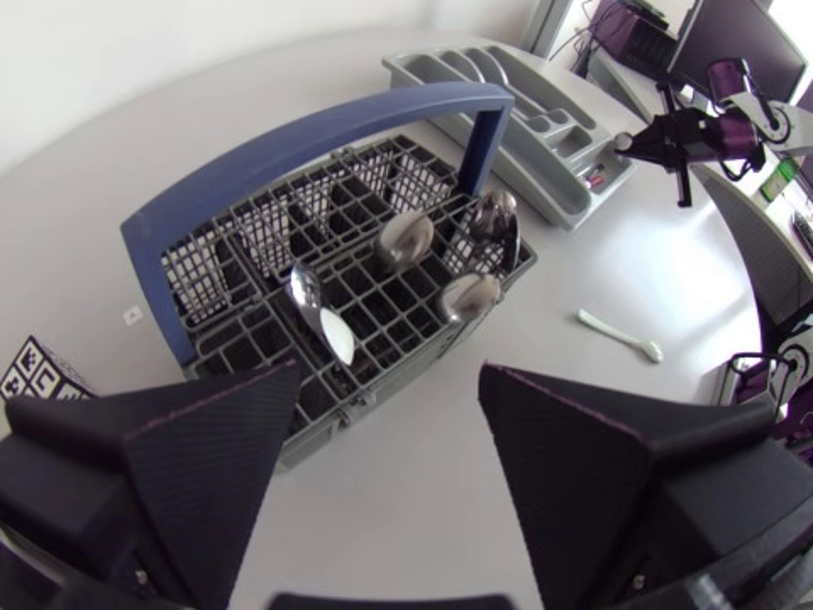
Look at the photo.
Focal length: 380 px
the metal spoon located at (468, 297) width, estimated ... 3.5 cm
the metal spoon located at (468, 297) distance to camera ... 20.8 cm
